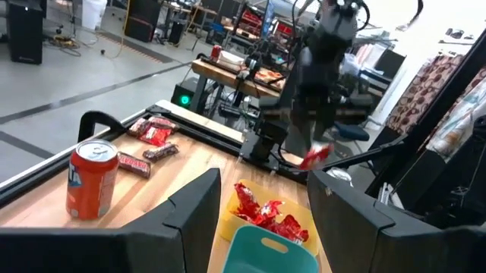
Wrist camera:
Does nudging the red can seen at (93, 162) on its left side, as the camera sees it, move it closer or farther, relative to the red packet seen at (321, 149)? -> Closer
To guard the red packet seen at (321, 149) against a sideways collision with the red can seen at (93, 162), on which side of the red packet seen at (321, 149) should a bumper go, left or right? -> Left
